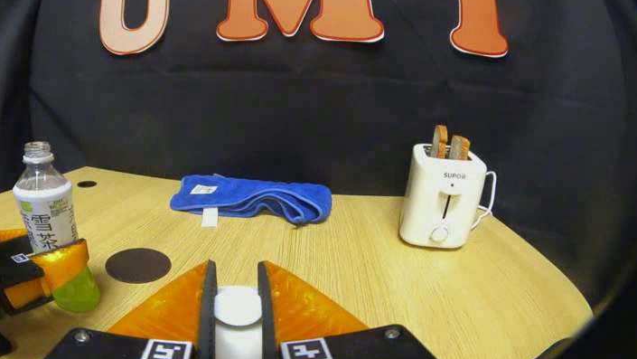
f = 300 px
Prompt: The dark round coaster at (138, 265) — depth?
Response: The dark round coaster at (138, 265) sits about 33.8 cm away.

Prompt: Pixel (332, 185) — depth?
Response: Pixel (332, 185) sits about 68.2 cm away.

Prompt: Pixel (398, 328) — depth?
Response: Pixel (398, 328) sits about 8.9 cm away.

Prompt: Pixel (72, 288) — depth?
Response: Pixel (72, 288) sits about 19.4 cm away.

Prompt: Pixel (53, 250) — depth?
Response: Pixel (53, 250) sits about 16.2 cm away.

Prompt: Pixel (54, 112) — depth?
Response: Pixel (54, 112) sits about 63.1 cm away.

